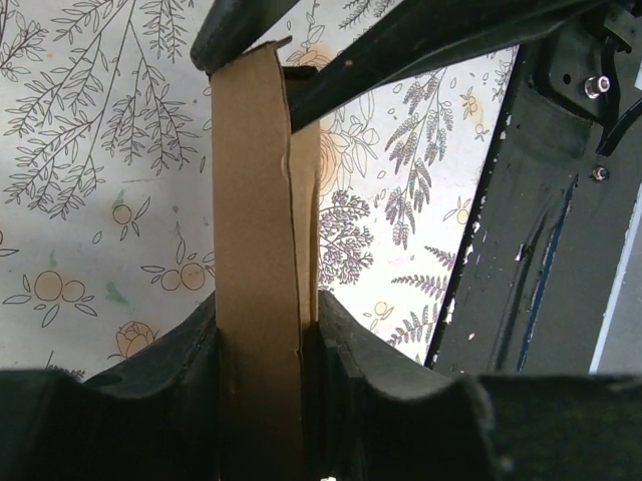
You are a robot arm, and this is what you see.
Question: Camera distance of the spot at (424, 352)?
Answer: ~250 millimetres.

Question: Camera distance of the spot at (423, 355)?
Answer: ~249 millimetres.

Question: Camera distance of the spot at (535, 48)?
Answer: ~272 millimetres.

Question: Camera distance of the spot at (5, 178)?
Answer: ~165 millimetres.

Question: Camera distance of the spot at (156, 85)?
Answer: ~188 millimetres.

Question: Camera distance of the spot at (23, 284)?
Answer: ~169 millimetres.

